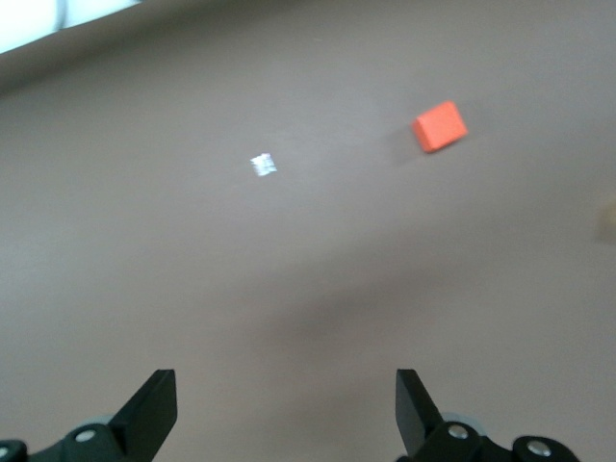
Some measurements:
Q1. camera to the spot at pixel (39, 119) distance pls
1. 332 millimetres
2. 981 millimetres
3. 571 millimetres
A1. 3

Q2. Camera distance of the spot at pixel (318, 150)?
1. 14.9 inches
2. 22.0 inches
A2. 2

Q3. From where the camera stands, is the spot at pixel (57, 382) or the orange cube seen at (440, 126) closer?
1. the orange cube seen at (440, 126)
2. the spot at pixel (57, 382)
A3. 1

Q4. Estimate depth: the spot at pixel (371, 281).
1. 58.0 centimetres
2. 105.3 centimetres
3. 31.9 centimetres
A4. 1

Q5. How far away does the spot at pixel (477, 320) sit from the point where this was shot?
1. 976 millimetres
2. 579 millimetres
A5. 2

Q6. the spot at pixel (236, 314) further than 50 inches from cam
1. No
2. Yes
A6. 1

